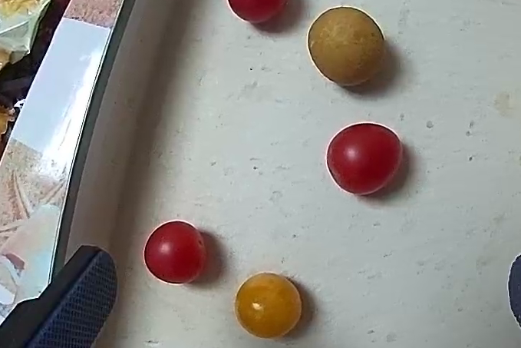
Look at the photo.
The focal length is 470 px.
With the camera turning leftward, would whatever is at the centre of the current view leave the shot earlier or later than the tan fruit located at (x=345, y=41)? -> later
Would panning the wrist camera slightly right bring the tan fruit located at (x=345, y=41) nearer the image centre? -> yes
